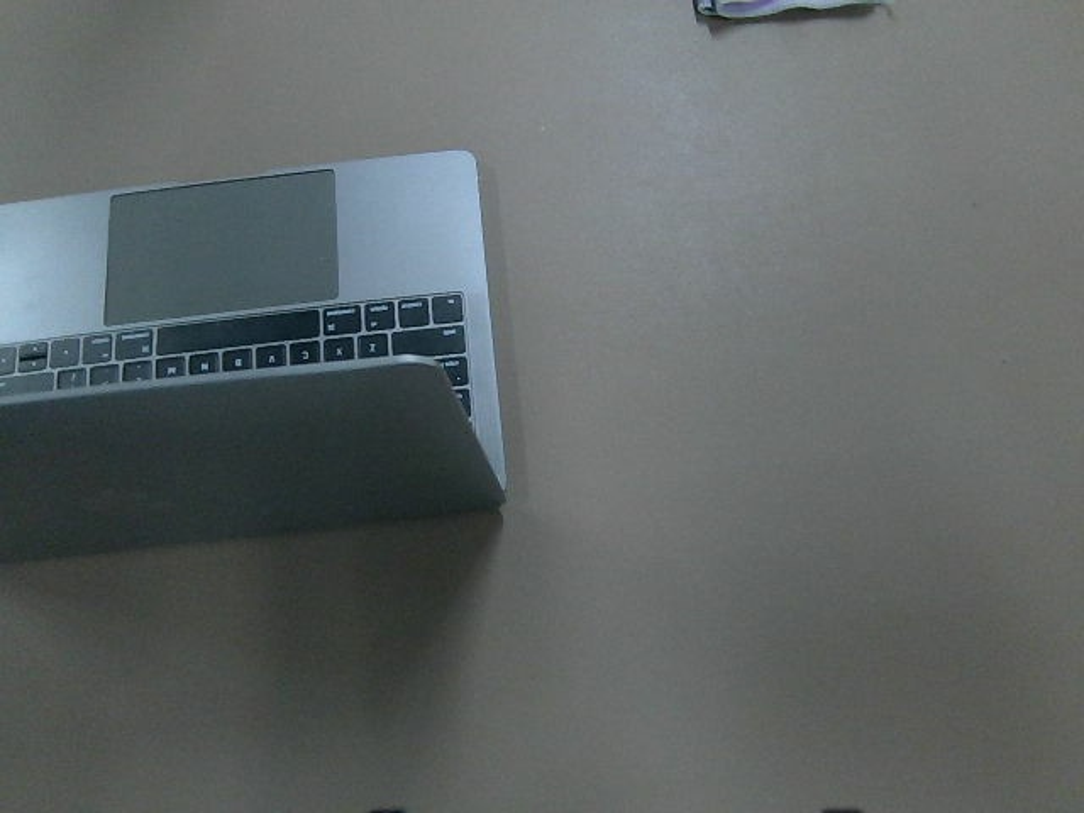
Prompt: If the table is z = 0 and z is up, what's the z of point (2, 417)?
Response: 0.207 m

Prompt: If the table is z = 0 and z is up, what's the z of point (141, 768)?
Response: 0.000 m

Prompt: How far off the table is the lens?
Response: 0.416 m

